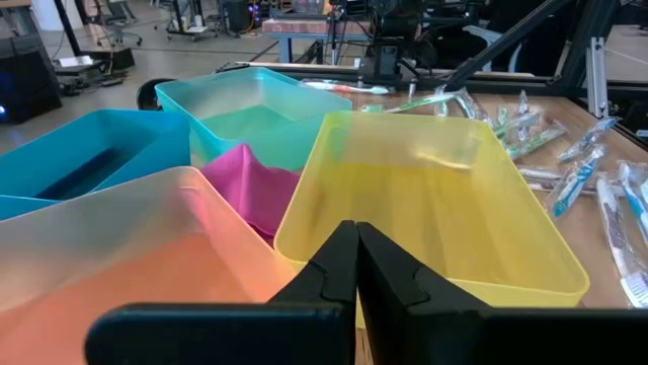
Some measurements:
Looking at the image, does the orange bin @ (x=147, y=241) sit to the right of the end effector? -> No
What's the sideways correction so the jaws line up with the yellow bin @ (x=412, y=173)? (in inches) Roughly is fine. Answer in a sentence. -> The horizontal offset in the image from the tool tip to the yellow bin @ (x=412, y=173) is 4 inches right.
Find the distance between the orange bin @ (x=147, y=241) and the camera. (in inches) Roughly is fine. Answer in a sentence. -> The distance between the lens and the orange bin @ (x=147, y=241) is 13 inches.
After going 20 inches forward, am I still short of the yellow bin @ (x=412, y=173)? -> No
